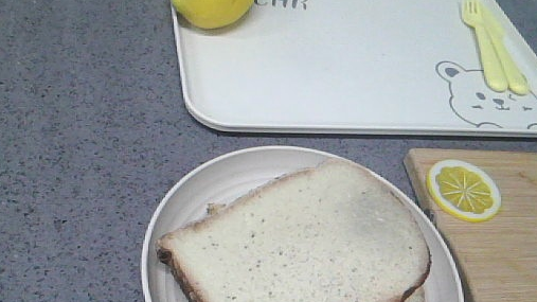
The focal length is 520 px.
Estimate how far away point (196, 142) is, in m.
0.39
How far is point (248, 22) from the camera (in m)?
0.50
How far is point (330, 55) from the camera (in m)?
0.50
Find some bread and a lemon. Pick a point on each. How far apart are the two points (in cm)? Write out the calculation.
Bread: at (296, 271), depth ≈ 28.7 cm
Lemon: at (465, 192), depth ≈ 39.8 cm
Offset in the image plane ≈ 14.2 cm
Depth offset = 39.8 − 28.7 = 11.1 cm
Total distance = √(offset in the image plane² + depth offset²) = √(14.2² + 11.1²) = 18.0 cm
